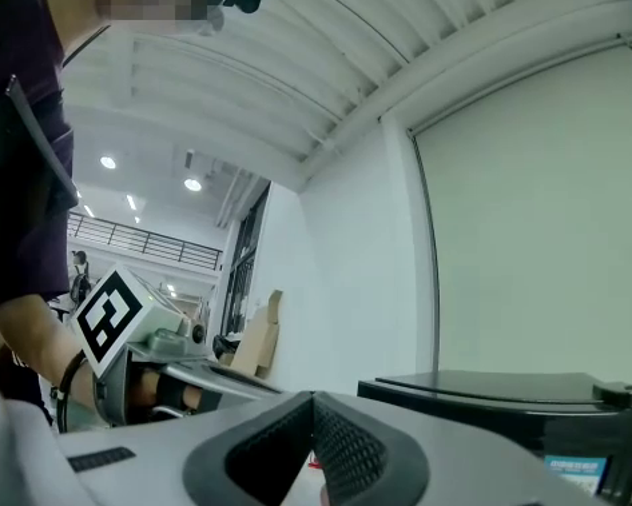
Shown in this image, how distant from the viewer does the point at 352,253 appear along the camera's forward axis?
1225 mm

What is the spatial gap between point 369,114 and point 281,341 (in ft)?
6.355

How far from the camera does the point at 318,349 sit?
119.1 cm

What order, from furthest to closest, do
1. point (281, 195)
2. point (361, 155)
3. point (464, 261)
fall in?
1. point (281, 195)
2. point (361, 155)
3. point (464, 261)

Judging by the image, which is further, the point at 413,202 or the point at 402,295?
the point at 413,202

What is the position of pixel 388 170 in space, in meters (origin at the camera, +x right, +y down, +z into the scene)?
(0.436, -0.516, 1.192)

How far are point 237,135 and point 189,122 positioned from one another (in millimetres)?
435

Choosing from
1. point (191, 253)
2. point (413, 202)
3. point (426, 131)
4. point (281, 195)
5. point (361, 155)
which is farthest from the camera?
point (191, 253)

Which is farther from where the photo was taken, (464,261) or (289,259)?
(289,259)

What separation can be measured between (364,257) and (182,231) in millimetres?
5175

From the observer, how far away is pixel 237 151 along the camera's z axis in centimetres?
167.2

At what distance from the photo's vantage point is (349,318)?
3.513 ft

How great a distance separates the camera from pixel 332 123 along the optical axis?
65.98 inches

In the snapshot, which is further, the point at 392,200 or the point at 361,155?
the point at 361,155

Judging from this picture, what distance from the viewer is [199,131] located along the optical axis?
150.5cm

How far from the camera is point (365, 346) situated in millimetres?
921

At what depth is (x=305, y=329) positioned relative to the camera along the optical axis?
1.361 metres

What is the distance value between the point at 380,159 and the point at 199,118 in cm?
154.3

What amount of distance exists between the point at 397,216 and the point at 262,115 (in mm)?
1450

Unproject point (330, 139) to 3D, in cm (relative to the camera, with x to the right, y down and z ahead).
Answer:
(12.6, -98.2, 167.4)

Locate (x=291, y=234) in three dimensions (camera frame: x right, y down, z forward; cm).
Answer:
(-23.5, -18.7, 199.0)

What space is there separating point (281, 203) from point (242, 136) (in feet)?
3.102

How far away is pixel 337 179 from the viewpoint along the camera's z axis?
1634mm
